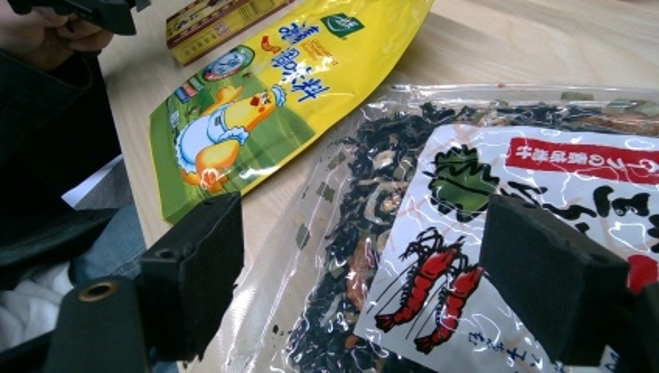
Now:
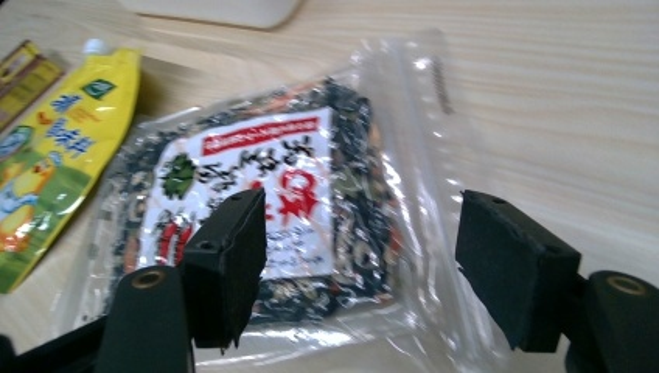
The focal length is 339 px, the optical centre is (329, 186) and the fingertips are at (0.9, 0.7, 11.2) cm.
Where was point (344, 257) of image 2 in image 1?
out of view
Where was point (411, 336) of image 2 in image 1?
out of view
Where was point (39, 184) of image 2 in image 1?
[254, 120]
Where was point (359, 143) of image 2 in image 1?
out of view
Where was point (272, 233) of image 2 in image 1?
out of view
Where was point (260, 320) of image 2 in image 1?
out of view
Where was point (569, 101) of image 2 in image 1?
out of view
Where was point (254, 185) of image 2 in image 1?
[635, 260]
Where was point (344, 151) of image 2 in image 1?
out of view
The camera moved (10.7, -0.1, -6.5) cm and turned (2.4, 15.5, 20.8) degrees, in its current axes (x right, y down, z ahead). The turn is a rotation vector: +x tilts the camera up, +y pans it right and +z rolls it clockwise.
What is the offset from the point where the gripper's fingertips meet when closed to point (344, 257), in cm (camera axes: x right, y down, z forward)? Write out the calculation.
Match in image 1: out of view, so can't triangulate
Estimated depth ≈ 15.9 cm
Right of the camera = (x - centre x) · depth / focal length = (344 - 329) · 15.9 / 339 = 0.7 cm
Down from the camera = (y - centre y) · depth / focal length = (257 - 186) · 15.9 / 339 = 3.3 cm
Offset = (right, down, depth) - fingertips = (0.7, 3.3, 15.9) - (0.9, 0.7, 11.2) = (-0.2, 2.6, 4.7) cm
Would the fingertips close on that exact spot? no
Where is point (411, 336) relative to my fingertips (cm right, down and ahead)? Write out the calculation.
Match in image 1: out of view, so can't triangulate
Estimated depth ≈ 14.5 cm
Right of the camera = (x - centre x) · depth / focal length = (411 - 329) · 14.5 / 339 = 3.5 cm
Down from the camera = (y - centre y) · depth / focal length = (336 - 186) · 14.5 / 339 = 6.4 cm
Offset = (right, down, depth) - fingertips = (3.5, 6.4, 14.5) - (0.9, 0.7, 11.2) = (2.6, 5.7, 3.3) cm
Would the fingertips close on that exact spot? no
